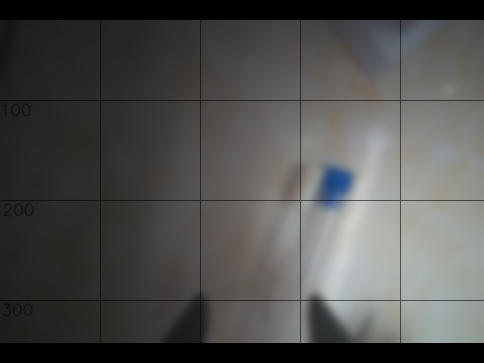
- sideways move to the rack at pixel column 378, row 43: right by 6.7cm
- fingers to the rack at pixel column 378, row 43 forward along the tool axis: 6.6cm
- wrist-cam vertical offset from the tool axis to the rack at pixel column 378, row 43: up by 10.5cm
